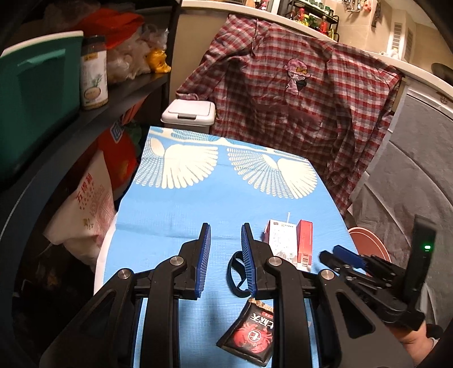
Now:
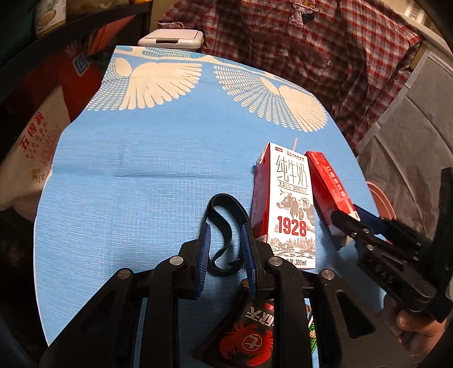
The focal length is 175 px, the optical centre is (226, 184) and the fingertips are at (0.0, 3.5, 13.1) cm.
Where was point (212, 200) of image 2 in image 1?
[235, 254]
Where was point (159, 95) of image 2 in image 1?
[189, 177]
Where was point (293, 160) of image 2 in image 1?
[286, 229]
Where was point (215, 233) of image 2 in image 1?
[237, 274]
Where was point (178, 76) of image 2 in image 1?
[201, 159]
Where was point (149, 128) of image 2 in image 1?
[186, 204]
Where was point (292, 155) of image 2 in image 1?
[285, 226]
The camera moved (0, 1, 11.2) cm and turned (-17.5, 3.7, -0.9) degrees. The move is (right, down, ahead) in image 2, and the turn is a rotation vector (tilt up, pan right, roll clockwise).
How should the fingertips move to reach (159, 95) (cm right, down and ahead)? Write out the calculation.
Match in image 1: (189, 177)
Lens distortion: too large to triangulate
Depth ≈ 22.3 cm
Right of the camera ≈ -10.1 cm
Down from the camera ≈ -13.2 cm
Offset = (right, down, depth) - fingertips = (-10.1, -13.2, 22.3) - (0.0, 3.5, 13.1) = (-10.1, -16.7, 9.2) cm
If I closed now, would that point be between the fingertips? no
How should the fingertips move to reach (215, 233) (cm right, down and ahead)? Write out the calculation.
Match in image 1: (237, 274)
Lens distortion: too large to triangulate
Depth ≈ 14.7 cm
Right of the camera ≈ -1.0 cm
Down from the camera ≈ 4.3 cm
Offset = (right, down, depth) - fingertips = (-1.0, 4.3, 14.7) - (0.0, 3.5, 13.1) = (-1.0, 0.8, 1.6) cm
If I closed now, would that point be between the fingertips? maybe
